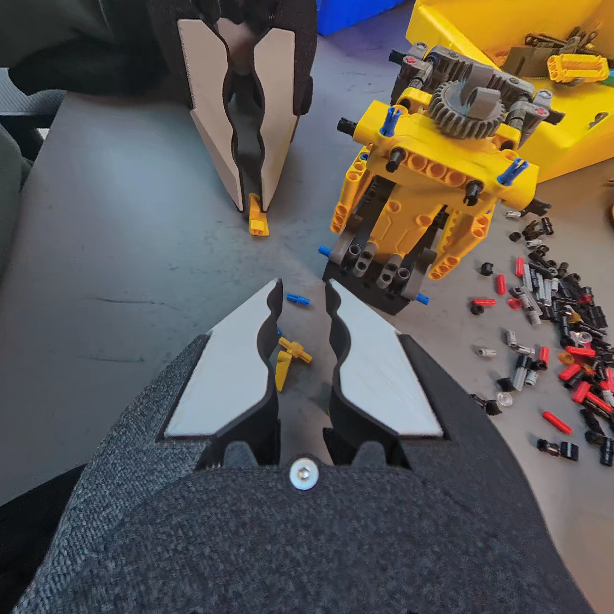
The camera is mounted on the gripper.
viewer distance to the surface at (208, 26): 5.7 in.
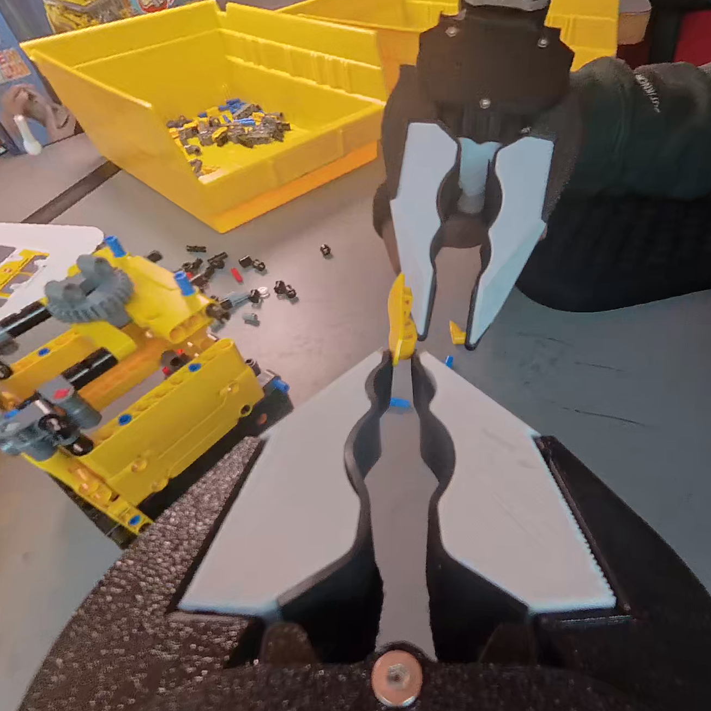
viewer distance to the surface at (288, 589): 2.5 in.
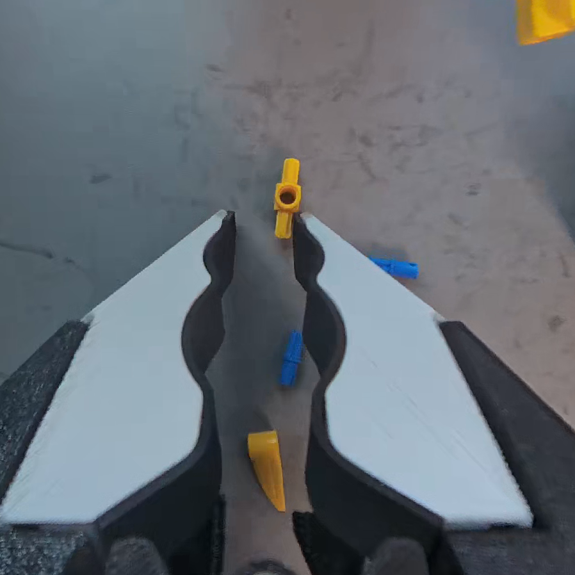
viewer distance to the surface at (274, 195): 6.1 in.
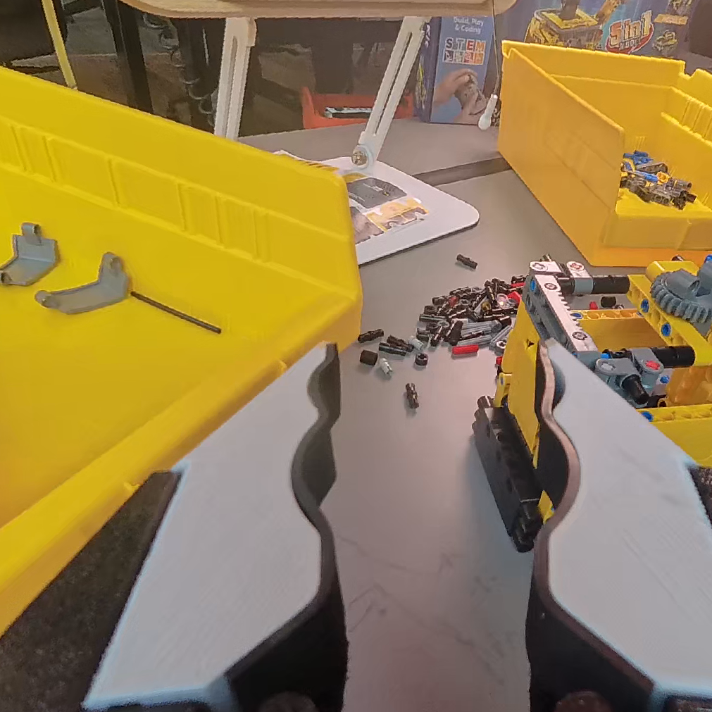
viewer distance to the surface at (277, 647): 2.6 in.
